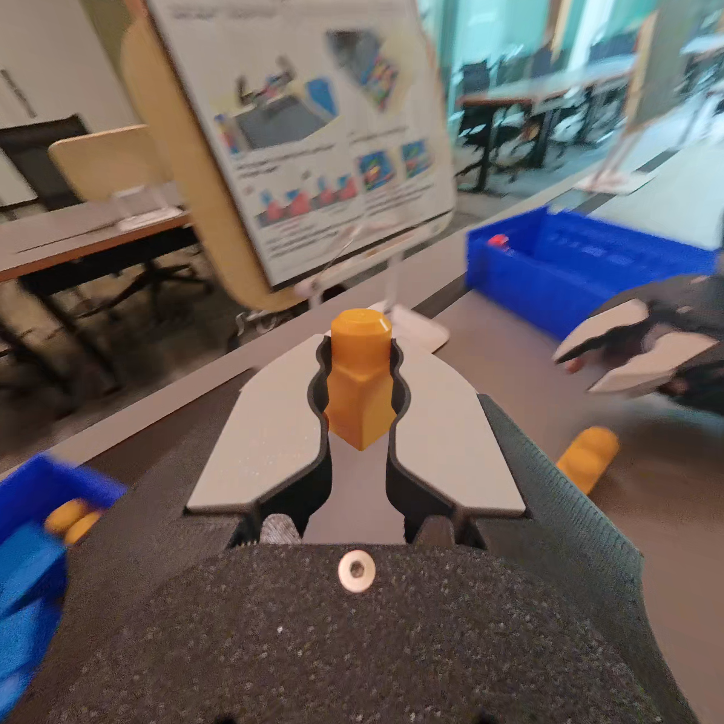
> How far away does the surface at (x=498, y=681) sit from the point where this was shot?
roughly 39mm
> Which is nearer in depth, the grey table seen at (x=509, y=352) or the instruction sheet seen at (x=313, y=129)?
the instruction sheet
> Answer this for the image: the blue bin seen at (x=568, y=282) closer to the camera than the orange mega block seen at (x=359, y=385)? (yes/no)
no
